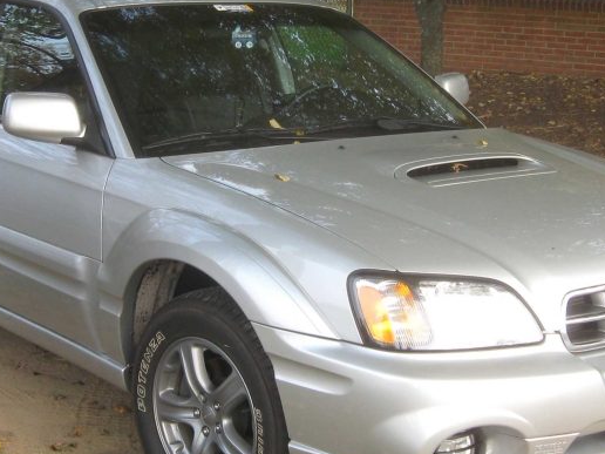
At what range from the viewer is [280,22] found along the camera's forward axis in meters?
5.11

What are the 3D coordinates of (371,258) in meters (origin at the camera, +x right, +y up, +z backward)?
(0.20, -0.09, -3.49)

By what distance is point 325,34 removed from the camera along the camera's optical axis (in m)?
5.28

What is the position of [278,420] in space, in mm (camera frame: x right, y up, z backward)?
(-72, -582, -3570)

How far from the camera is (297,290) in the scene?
3.53m

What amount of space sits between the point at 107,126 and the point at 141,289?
628 millimetres

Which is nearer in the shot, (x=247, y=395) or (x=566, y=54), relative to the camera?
(x=247, y=395)

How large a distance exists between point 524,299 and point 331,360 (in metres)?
0.60

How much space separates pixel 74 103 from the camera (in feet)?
14.0

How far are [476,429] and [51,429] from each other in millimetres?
2161

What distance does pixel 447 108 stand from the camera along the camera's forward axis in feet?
17.1

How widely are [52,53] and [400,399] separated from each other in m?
2.28

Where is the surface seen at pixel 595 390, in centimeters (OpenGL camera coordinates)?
(84, -47, -344)

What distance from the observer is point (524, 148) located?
482 cm

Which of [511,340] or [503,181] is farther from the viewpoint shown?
[503,181]

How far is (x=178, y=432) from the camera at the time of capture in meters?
4.07

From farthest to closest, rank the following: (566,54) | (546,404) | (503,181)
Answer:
(566,54), (503,181), (546,404)

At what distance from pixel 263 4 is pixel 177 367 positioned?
185 centimetres

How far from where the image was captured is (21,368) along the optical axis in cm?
565

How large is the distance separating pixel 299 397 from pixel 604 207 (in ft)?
4.33

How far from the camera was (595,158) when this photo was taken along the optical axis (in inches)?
192

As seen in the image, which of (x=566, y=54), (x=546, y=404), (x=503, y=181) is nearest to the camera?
(x=546, y=404)

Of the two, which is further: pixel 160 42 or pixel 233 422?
pixel 160 42
